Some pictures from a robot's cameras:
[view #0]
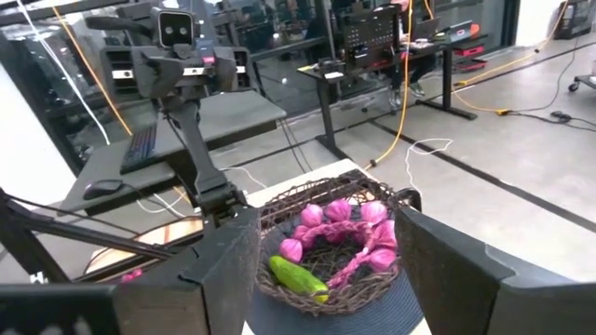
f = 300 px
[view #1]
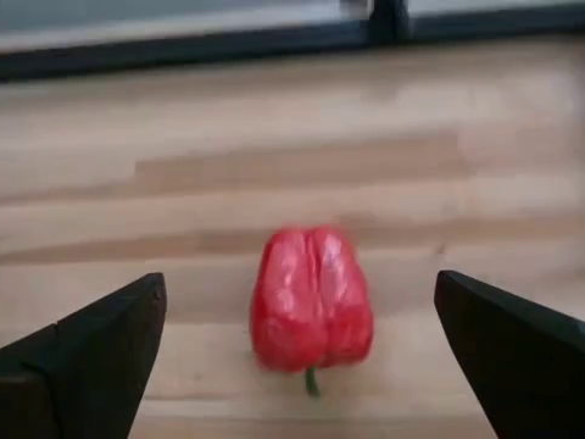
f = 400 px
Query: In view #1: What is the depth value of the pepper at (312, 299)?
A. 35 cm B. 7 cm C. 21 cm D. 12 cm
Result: C
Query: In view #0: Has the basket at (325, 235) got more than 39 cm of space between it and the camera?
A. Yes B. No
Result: A
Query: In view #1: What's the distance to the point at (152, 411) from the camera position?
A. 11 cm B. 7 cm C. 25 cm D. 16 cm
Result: C
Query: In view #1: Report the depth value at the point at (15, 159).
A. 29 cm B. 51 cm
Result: A
